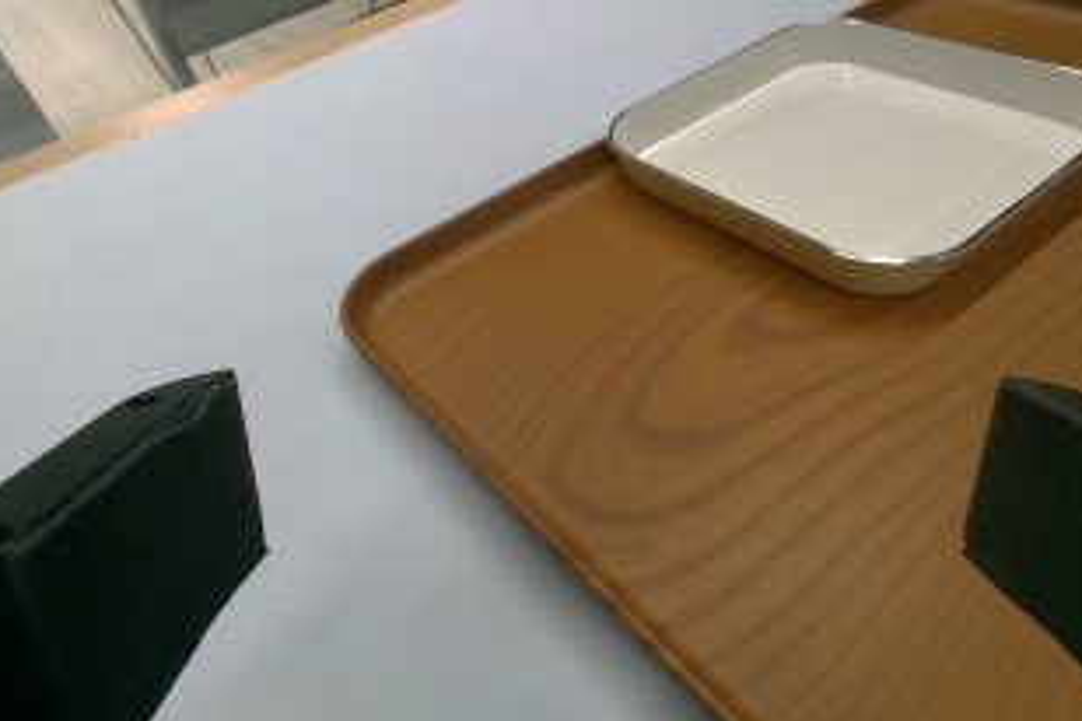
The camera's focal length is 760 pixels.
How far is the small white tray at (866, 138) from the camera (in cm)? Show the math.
Real size: about 15.5 cm
Edge pixels: (634, 106), (1034, 195)
Size in the image = sqrt((1034 - 634)^2 + (195 - 106)^2) = 410 px
Depth = focal length * real size / size in the image = 760 * 15.5 / 410 = 28.7 cm
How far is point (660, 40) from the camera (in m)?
0.407
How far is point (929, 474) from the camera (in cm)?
19.7
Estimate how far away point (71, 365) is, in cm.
28.1
